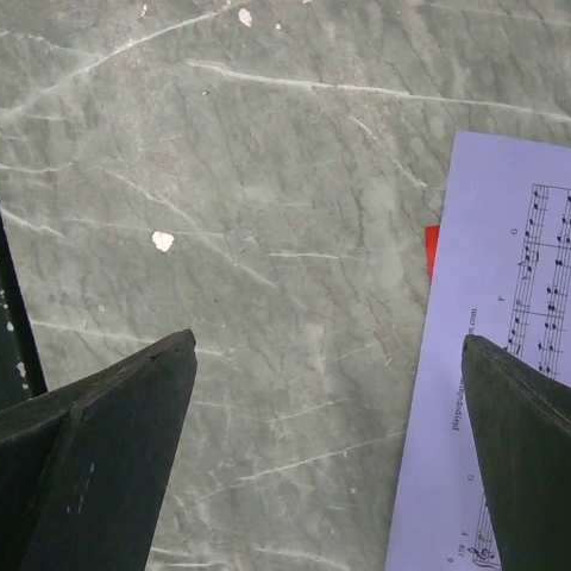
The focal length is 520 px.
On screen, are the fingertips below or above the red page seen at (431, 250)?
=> In the picture, the fingertips are below the red page seen at (431, 250).
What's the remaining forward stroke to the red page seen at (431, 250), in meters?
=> It's 0.078m.
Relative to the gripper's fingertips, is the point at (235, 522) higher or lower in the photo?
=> In the photo, the point at (235, 522) appears lower than the gripper's fingertips.
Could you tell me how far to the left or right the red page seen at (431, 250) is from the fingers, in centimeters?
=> Looks like 4.4cm to the right.
